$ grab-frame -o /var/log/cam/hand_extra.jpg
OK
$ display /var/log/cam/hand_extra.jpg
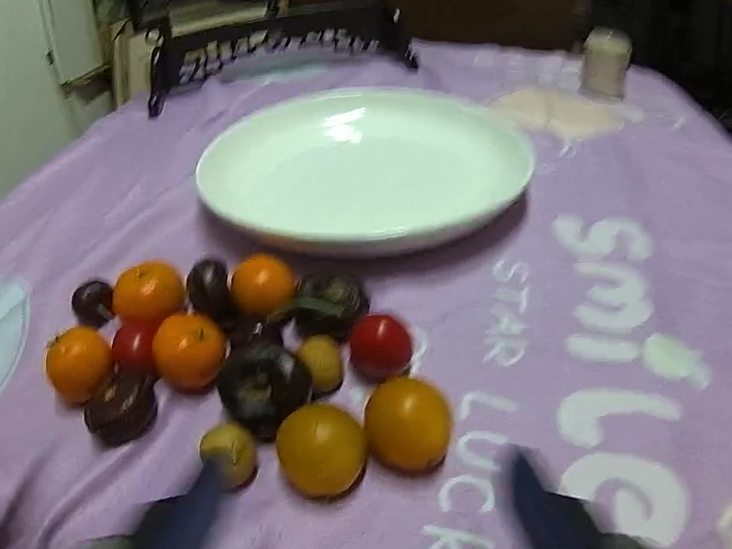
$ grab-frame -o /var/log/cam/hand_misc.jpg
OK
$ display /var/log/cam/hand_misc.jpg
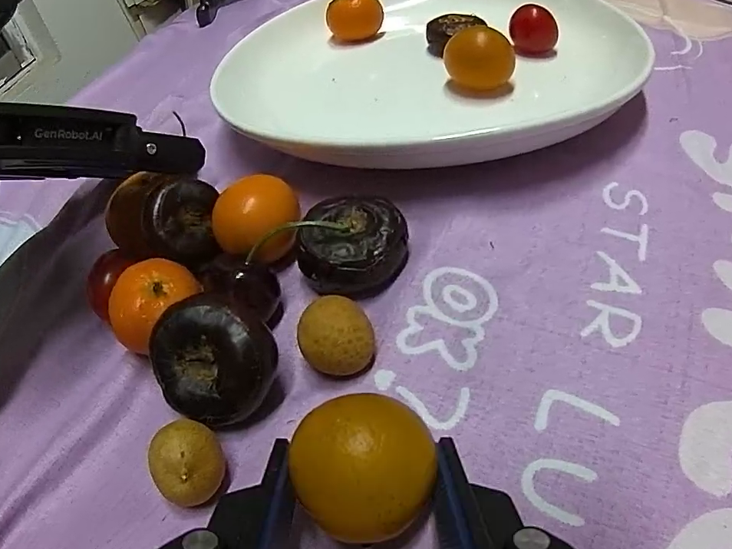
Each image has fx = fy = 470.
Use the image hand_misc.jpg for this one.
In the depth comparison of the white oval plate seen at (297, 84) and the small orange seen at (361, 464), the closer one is the small orange.
